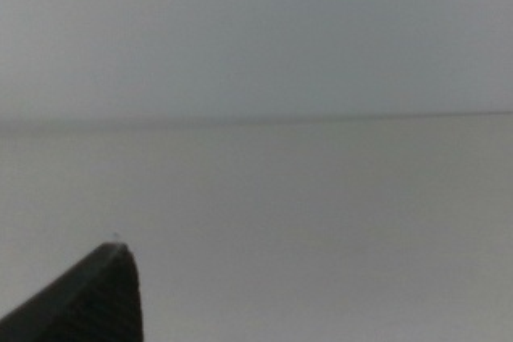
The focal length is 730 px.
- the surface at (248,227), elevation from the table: 0 millimetres
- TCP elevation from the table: 352 millimetres
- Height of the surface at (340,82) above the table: 46 millimetres
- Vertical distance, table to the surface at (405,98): 25 millimetres
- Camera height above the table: 454 millimetres
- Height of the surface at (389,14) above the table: 117 millimetres
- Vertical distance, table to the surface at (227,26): 115 millimetres
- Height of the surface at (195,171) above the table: 0 millimetres
